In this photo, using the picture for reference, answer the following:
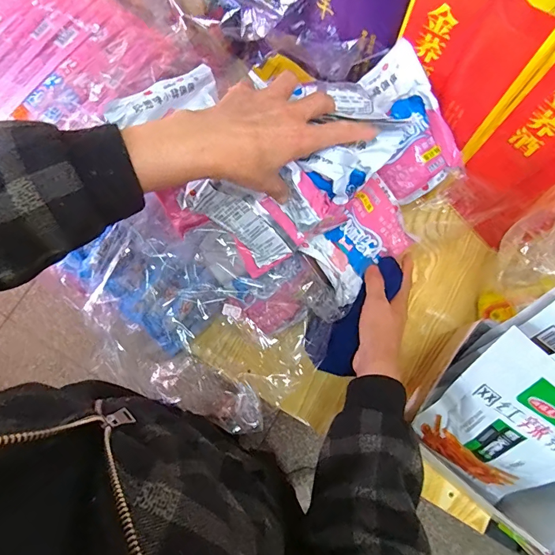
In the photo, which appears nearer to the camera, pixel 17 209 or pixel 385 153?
pixel 17 209

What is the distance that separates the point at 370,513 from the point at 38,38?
2.103ft

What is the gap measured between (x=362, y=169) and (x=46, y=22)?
43.6cm

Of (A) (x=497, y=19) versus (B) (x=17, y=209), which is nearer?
(B) (x=17, y=209)

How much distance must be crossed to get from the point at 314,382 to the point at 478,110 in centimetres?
38.7

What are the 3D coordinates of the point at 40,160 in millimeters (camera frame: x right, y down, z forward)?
(-154, -76, 261)

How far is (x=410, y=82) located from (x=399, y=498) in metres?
0.431

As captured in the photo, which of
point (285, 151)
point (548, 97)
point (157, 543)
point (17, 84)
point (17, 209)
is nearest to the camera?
point (157, 543)

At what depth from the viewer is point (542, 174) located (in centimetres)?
45.4

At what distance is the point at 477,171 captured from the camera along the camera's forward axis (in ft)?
1.709

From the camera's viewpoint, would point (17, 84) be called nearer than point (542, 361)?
No

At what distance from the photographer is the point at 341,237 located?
0.504 metres

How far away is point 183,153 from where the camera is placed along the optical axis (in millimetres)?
285

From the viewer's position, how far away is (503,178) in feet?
1.629

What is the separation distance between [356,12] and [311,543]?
0.537 metres

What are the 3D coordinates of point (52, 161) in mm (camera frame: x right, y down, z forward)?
(-147, -76, 262)

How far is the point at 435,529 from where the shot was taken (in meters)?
1.281

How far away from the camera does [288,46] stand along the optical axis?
47.9cm

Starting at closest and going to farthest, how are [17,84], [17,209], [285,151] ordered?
[17,209], [285,151], [17,84]

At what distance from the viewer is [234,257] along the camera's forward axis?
49.4 cm

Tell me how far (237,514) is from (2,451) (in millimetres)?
137

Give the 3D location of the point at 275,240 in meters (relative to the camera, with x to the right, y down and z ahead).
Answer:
(-0.002, -0.042, 0.449)

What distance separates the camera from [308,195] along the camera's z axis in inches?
15.45
